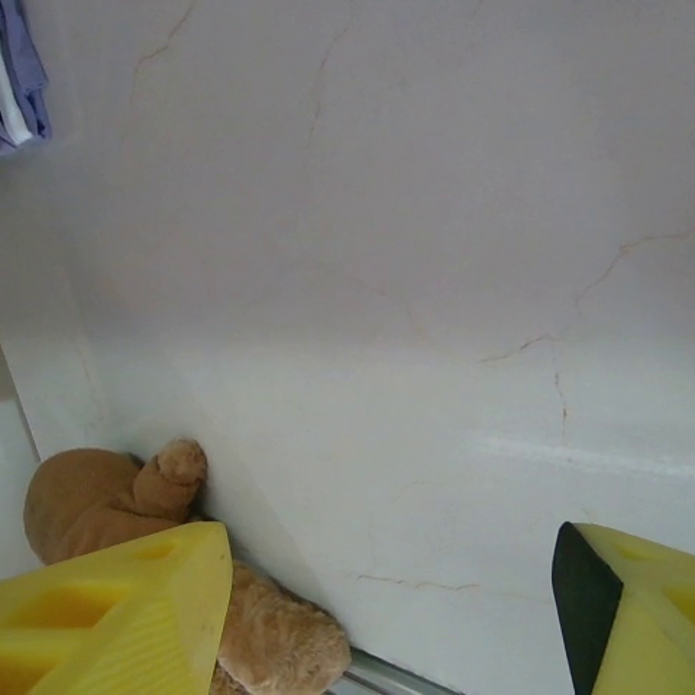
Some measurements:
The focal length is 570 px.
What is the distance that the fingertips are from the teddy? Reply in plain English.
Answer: Estimated at 428 millimetres.
